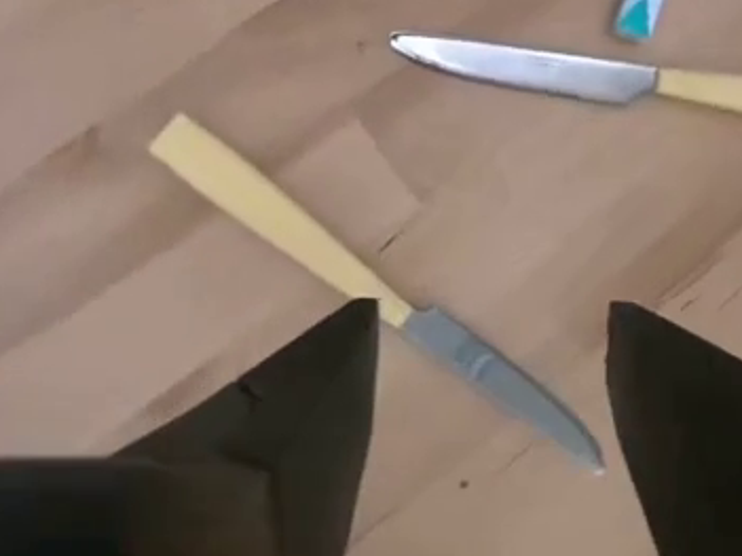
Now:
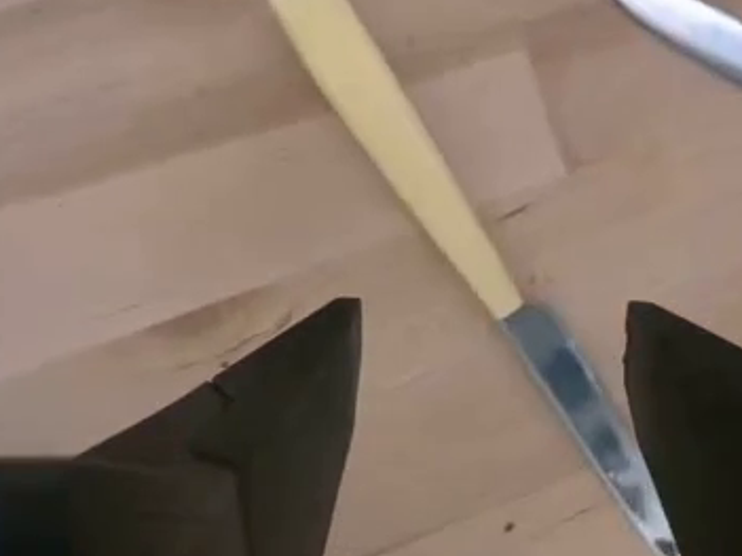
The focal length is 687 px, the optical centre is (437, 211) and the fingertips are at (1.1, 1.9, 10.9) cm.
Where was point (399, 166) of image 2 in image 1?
[287, 238]
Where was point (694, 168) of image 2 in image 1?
[518, 165]
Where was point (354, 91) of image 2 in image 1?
[234, 194]
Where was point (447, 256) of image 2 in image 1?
[344, 293]
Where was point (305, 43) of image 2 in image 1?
[186, 171]
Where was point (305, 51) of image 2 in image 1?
[188, 177]
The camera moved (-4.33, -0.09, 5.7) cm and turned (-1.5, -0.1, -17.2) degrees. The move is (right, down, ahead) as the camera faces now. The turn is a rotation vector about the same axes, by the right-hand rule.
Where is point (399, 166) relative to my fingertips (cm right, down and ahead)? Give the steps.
Match in image 1: (287, 238)
Lens distortion: small
Without the rotation = (287, 238) rotated by (1.5, 0.1, 17.2) degrees = (290, 175)
Parallax in x = 290 - 399 = -109 px
Pixels from centre = 290 - 437 = -147 px
Depth = (focal length * move right - pixels from centre * move ahead) / parallax = (687 * (-4.33) - (-147) * 5.7) / (-109) = (-2974.71 - (-837.9)) / (-109) = -2136.81 / (-109) = 19.6 cm
Right of the camera = (x - centre x) * depth / focal length = (399 - 437) * 19.6 / 687 = -1.1 cm
Down from the camera = (y - centre y) * depth / focal length = (166 - 211) * 19.6 / 687 = -1.3 cm
From the fingertips = (right, down, depth) - fingertips = (-1.1, -1.3, 19.6) - (1.1, 1.9, 10.9) = (-2.2, -3.2, 8.7) cm
Between the fingers? no
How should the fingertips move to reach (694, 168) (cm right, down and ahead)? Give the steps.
Match in image 1: (518, 165)
Lens distortion: small
Without the rotation = (518, 165) rotated by (1.5, 0.1, 17.2) degrees = (532, 173)
Parallax in x = 532 - 694 = -162 px
Pixels from centre = 532 - 437 = 95 px
Depth = (focal length * move right - pixels from centre * move ahead) / parallax = (687 * (-4.33) - 95 * 5.7) / (-162) = (-2974.71 - 541.5) / (-162) = -3516.21 / (-162) = 21.7 cm
Right of the camera = (x - centre x) * depth / focal length = (694 - 437) * 21.7 / 687 = 8.1 cm
Down from the camera = (y - centre y) * depth / focal length = (168 - 211) * 21.7 / 687 = -1.4 cm
From the fingertips = (right, down, depth) - fingertips = (8.1, -1.4, 21.7) - (1.1, 1.9, 10.9) = (7.0, -3.3, 10.8) cm
Between the fingers? no
